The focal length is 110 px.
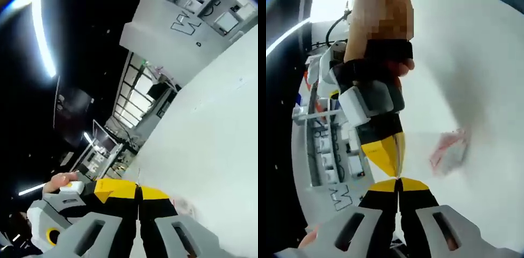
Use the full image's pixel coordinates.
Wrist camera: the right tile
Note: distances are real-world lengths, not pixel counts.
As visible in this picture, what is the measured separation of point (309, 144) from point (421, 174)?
8.452 feet

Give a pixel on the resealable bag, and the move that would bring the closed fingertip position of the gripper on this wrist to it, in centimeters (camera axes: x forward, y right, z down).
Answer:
[449,151], offset (6.3, 9.9, -0.9)

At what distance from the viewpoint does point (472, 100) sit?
133mm

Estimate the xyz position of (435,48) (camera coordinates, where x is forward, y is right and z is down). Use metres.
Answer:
(0.166, 0.076, -0.154)

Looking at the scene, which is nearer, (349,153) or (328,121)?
(328,121)

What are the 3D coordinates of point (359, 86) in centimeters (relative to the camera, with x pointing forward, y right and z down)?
(9.3, -3.2, -3.8)

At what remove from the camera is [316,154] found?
224.2 cm

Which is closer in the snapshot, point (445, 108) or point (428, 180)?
point (445, 108)

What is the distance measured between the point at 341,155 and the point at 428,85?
2.79 meters

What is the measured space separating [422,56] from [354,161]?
238.9cm

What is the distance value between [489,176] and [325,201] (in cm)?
296.0

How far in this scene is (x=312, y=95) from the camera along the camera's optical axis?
8.300ft

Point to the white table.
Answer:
[503, 96]

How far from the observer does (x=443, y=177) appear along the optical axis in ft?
0.68

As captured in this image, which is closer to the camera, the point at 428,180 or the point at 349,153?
the point at 428,180

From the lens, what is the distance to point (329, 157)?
6.515 ft

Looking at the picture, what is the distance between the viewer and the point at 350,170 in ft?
6.95

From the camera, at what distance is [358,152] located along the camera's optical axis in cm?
249.6

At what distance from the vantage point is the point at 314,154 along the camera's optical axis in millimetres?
2153
